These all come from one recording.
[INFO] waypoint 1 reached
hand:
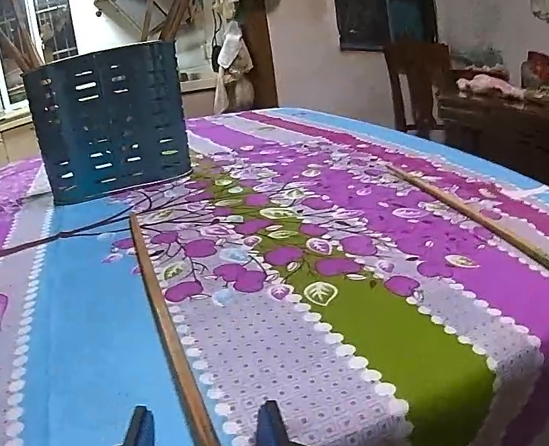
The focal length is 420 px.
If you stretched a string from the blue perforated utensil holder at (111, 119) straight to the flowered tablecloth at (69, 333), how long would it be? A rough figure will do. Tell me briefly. About 245 millimeters.
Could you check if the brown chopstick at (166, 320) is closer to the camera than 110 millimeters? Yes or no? no
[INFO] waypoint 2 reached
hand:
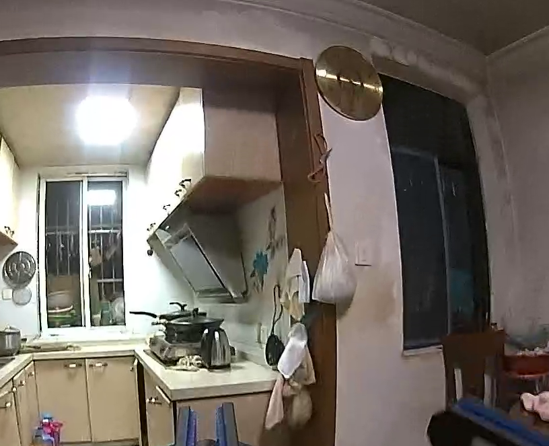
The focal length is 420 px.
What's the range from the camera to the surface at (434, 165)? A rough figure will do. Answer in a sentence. I'd estimate 2084 millimeters.
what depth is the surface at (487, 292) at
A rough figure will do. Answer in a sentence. It's about 2172 millimeters away.
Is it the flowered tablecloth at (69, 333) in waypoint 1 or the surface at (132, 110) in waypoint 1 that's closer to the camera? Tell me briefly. the flowered tablecloth at (69, 333) in waypoint 1
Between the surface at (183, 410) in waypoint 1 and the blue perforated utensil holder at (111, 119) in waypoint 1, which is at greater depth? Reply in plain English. Looks like the blue perforated utensil holder at (111, 119) in waypoint 1.
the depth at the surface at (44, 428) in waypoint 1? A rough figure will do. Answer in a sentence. The depth is 120 millimeters.
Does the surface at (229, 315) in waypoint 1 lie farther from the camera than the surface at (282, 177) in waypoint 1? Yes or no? no
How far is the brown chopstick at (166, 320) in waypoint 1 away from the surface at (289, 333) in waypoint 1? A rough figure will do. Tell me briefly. ~55 millimeters
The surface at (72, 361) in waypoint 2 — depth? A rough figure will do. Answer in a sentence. It's roughly 2602 millimeters from the lens.
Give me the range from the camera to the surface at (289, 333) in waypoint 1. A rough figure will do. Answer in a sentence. It's roughly 171 millimeters from the lens.
